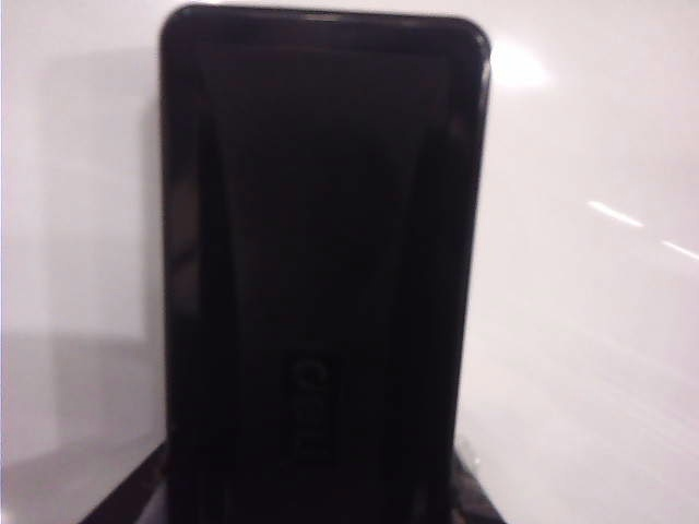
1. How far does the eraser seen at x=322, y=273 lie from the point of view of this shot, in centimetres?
9.1 cm
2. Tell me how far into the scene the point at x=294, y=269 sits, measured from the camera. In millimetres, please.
90 mm
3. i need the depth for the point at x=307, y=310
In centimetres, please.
9.2 cm
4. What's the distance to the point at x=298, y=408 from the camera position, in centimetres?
9.5 cm
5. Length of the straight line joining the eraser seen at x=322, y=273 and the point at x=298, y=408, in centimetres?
2.7 cm
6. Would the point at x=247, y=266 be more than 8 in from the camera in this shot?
no
